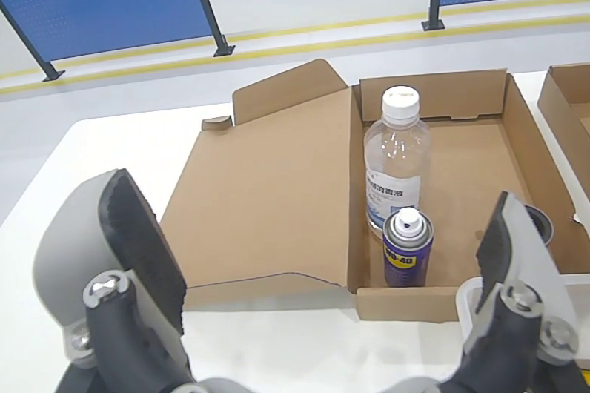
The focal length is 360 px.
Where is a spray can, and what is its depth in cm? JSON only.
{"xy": [408, 230], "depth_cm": 29.6}
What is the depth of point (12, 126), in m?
2.29
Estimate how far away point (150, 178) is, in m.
0.55
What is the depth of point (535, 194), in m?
0.40
